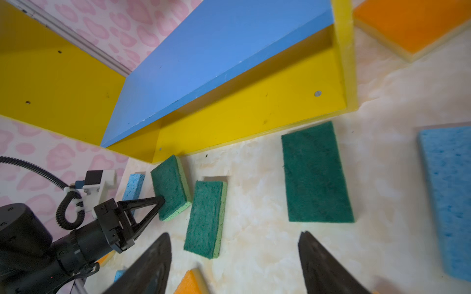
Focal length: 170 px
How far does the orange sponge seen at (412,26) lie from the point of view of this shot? 196mm, roughly.
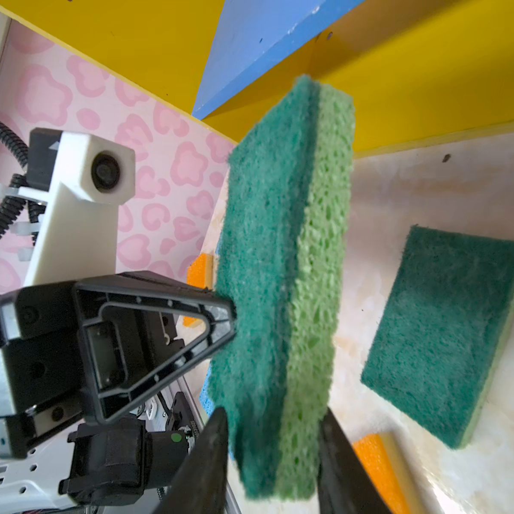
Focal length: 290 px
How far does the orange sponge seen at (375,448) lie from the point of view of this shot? 197mm, roughly.
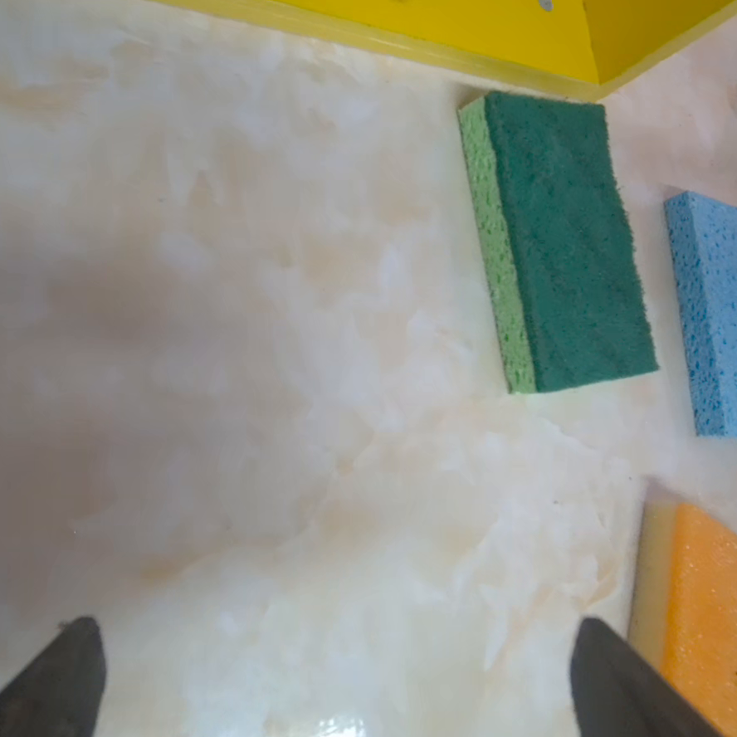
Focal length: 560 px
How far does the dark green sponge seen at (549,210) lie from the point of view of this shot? 228mm, roughly.
